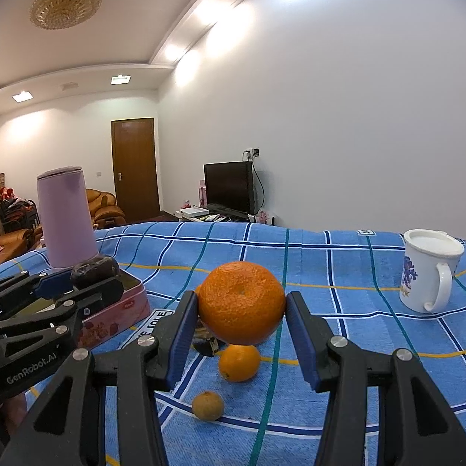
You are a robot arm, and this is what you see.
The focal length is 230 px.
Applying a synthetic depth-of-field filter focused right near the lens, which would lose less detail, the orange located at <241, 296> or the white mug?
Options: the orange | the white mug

the orange

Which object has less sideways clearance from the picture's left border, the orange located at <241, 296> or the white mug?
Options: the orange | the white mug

the orange

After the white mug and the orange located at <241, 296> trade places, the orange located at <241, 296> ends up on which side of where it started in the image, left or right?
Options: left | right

right

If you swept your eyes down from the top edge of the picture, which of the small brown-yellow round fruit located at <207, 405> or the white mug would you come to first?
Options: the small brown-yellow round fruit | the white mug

the white mug

